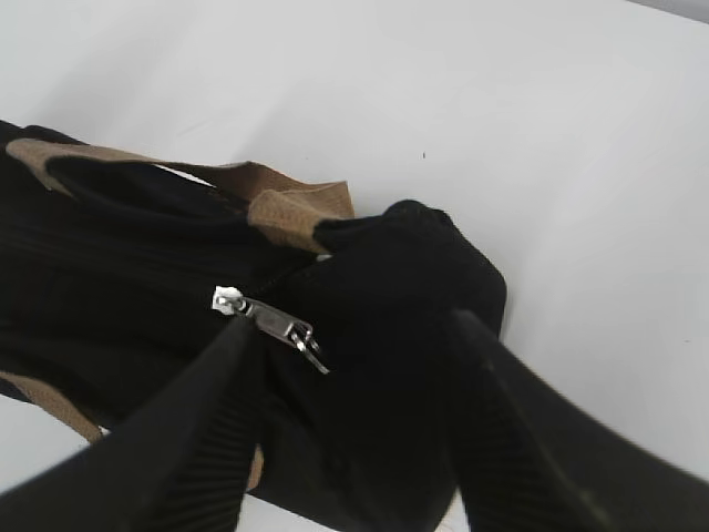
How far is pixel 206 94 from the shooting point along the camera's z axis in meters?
0.459

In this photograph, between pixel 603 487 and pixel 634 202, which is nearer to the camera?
pixel 603 487

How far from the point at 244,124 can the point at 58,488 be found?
0.399m

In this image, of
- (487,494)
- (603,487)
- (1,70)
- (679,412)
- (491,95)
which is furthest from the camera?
(1,70)

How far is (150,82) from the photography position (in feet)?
1.584

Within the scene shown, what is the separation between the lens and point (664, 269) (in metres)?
0.302

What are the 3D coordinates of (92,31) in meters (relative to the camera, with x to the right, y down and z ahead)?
(-0.253, -0.205, 0.525)

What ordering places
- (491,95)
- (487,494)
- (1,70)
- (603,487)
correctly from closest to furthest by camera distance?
(603,487), (487,494), (491,95), (1,70)

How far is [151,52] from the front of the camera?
19.40 inches

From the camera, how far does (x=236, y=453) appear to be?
98 mm

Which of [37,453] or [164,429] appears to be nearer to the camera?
[164,429]

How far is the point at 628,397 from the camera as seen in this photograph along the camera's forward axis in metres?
0.292

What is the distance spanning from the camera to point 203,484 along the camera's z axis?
0.077 meters

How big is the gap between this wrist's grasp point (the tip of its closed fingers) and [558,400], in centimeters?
5.0

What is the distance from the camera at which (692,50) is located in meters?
0.336

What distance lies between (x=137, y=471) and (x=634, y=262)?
0.997ft

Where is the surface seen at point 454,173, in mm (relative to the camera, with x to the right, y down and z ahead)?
(66, -49, 364)

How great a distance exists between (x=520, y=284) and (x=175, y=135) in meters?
0.304

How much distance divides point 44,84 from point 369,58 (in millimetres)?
327

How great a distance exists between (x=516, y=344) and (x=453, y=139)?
0.144 m

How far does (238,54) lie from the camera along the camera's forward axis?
459mm

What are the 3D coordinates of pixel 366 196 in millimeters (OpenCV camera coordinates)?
(6, -35, 383)

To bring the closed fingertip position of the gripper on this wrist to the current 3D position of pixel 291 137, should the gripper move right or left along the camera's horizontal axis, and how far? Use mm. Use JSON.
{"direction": "left", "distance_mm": 49}

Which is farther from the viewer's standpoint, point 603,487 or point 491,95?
point 491,95

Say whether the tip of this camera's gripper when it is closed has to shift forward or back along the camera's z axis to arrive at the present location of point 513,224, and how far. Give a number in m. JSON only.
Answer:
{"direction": "forward", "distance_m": 0.216}

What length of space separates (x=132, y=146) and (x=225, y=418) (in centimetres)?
43.1

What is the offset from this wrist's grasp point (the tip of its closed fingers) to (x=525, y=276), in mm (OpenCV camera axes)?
(102, -7, 204)
